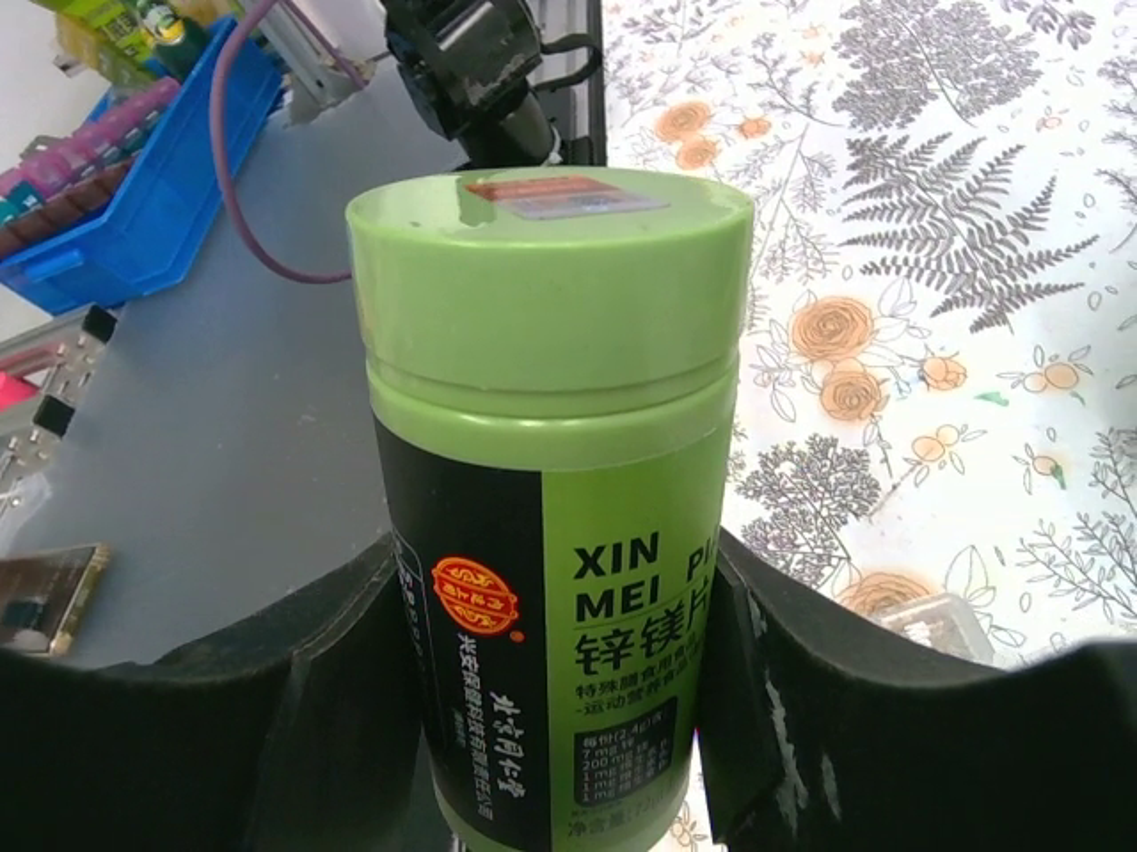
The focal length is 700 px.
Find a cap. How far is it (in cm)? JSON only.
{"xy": [519, 279], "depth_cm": 6.5}
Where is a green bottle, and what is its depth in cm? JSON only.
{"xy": [180, 39], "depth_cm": 76.9}
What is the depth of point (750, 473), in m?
0.32
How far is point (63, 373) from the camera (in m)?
0.66
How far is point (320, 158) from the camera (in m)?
0.68
